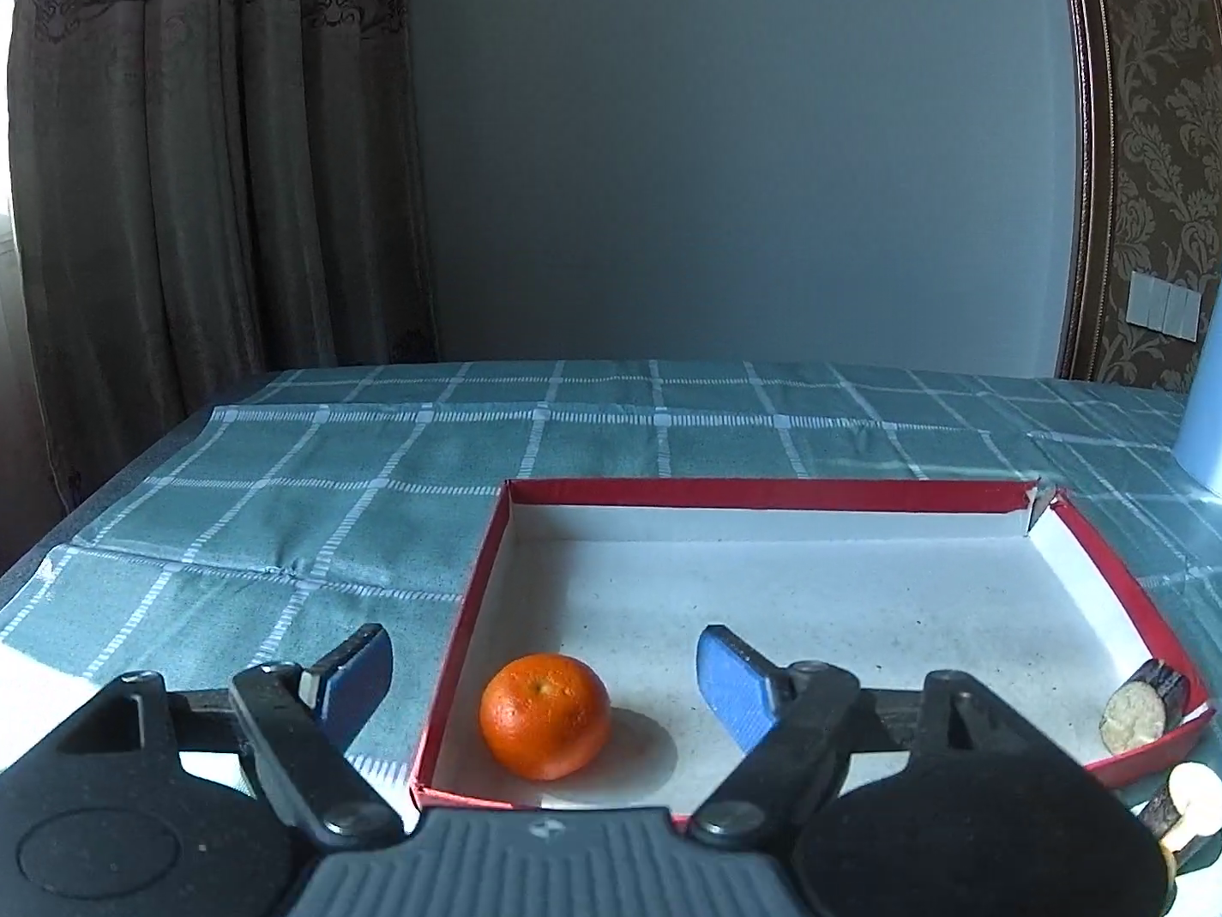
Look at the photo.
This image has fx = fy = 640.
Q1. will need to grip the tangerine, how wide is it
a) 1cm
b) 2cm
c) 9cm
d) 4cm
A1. d)

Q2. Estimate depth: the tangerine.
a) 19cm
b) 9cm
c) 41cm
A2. a)

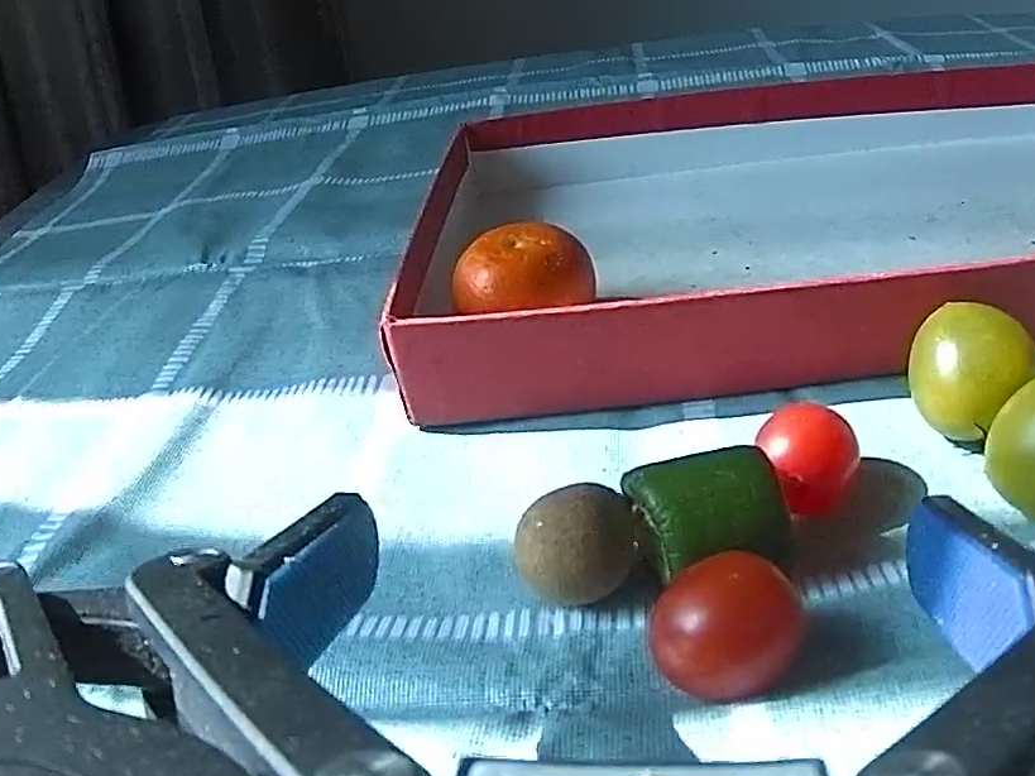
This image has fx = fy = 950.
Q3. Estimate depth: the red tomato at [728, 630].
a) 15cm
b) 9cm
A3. a)

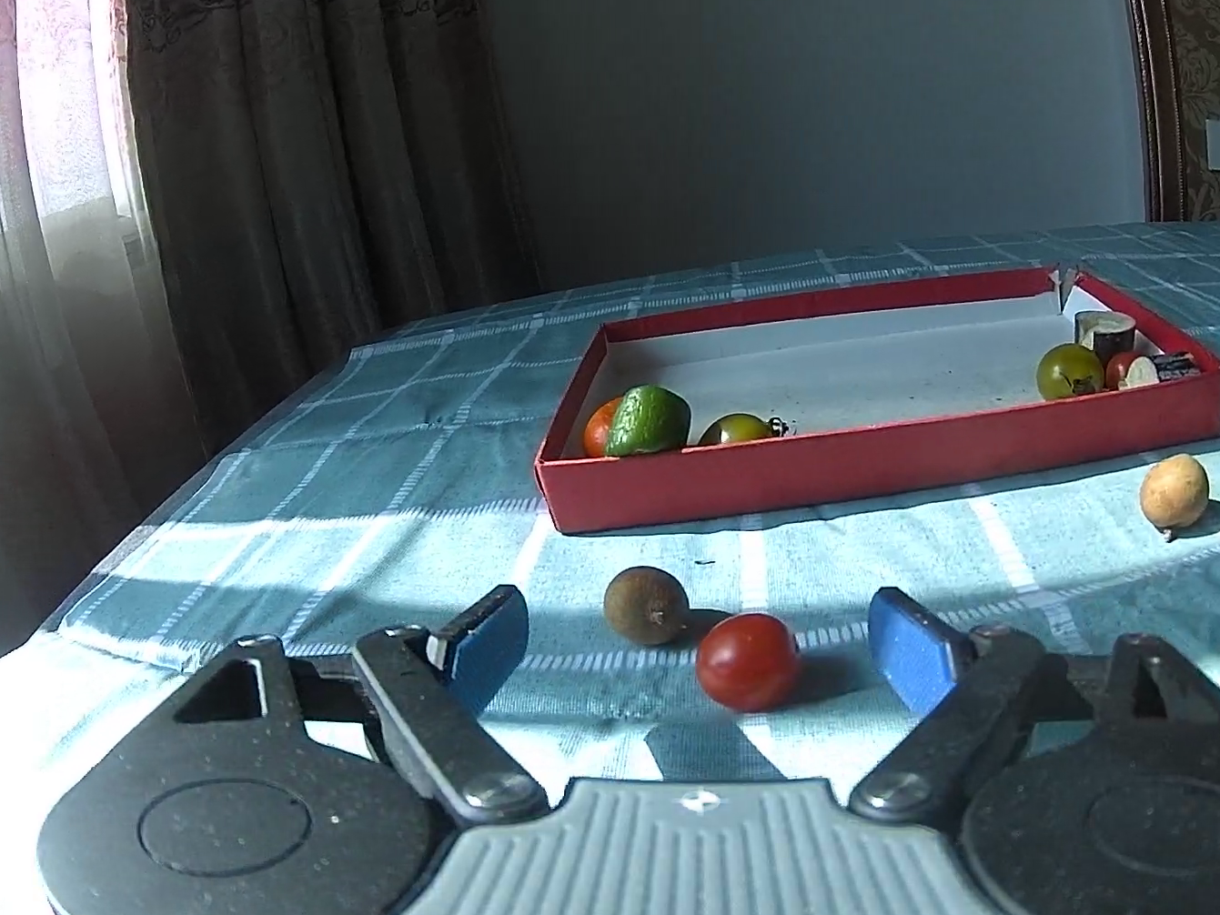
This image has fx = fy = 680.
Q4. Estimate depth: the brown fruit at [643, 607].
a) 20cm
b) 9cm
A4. a)

